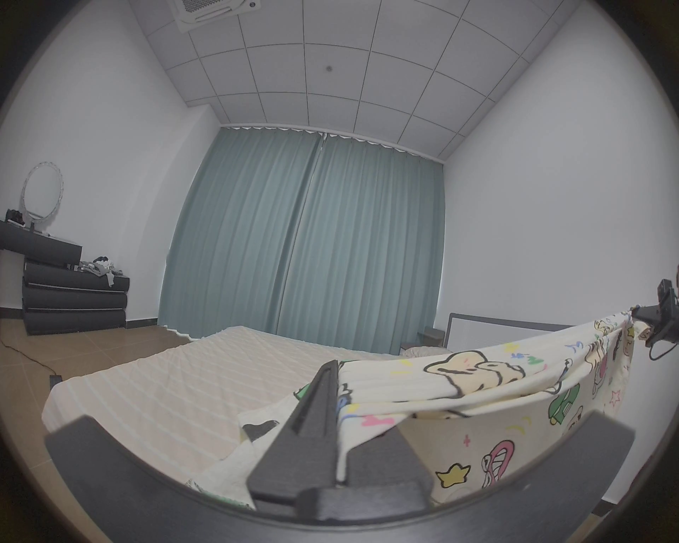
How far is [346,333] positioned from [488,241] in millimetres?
1592

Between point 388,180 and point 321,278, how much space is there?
1.455 metres

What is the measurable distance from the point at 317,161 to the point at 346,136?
591 mm

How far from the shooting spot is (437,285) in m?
1.974

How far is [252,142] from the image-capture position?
2.015 meters

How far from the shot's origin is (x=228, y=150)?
6.480ft

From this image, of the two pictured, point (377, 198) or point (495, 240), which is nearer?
point (495, 240)

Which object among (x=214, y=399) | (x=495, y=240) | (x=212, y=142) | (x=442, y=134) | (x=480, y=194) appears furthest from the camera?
(x=212, y=142)

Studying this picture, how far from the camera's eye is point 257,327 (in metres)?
1.740

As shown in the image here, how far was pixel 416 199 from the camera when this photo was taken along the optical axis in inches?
81.94

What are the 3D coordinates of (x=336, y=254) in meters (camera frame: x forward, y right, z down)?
(1.910, -0.024, -0.182)

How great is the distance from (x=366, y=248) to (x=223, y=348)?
1.579 metres

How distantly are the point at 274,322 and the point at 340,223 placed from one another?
4.080 feet

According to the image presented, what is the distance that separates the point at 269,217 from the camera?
189.2 cm

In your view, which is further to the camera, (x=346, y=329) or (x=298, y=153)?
(x=298, y=153)

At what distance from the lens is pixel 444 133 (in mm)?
1681

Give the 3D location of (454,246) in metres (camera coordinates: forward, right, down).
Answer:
(1.820, 1.291, -0.276)

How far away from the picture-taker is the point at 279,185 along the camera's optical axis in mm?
1950

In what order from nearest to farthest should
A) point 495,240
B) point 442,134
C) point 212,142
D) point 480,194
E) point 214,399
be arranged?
point 214,399 < point 495,240 < point 480,194 < point 442,134 < point 212,142

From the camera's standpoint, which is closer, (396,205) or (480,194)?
(480,194)

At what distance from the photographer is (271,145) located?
2025 mm

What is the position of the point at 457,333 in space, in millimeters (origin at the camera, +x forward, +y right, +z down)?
(1459, 1102, 578)

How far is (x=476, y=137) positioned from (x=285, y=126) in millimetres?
2390
